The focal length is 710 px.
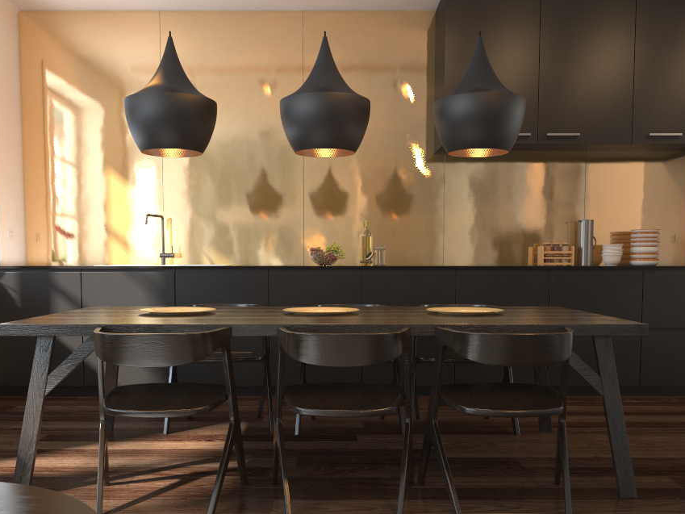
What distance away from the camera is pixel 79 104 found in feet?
18.0

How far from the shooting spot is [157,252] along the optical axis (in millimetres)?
5475

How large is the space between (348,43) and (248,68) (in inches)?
30.5

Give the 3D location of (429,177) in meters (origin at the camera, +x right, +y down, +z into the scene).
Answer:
(0.66, -0.60, 5.51)

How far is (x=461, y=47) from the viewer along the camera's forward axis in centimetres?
504

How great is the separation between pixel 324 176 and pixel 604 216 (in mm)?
2161

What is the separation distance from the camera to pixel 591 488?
2839 millimetres

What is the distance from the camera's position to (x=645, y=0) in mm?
5063

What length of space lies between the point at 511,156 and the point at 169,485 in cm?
373

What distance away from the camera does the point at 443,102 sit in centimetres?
321

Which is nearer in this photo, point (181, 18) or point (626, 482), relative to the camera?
point (626, 482)

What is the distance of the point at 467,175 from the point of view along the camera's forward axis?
18.1 ft

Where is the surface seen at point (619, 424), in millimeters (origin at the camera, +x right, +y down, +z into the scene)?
(1085, 655, 2769)

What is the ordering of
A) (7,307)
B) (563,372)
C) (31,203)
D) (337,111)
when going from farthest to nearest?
(31,203) > (7,307) > (337,111) > (563,372)

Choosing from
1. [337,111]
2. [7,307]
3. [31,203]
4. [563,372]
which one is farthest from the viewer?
[31,203]

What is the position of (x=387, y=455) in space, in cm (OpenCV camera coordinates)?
(21, 94, 332)

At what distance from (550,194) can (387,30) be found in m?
1.75

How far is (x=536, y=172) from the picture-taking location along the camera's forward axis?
5.52 m

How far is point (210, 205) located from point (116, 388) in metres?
2.81

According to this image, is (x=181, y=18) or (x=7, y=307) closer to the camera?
(x=7, y=307)

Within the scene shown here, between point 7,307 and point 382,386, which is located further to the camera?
point 7,307

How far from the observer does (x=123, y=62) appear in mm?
5481

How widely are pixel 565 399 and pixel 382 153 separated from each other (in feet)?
10.2
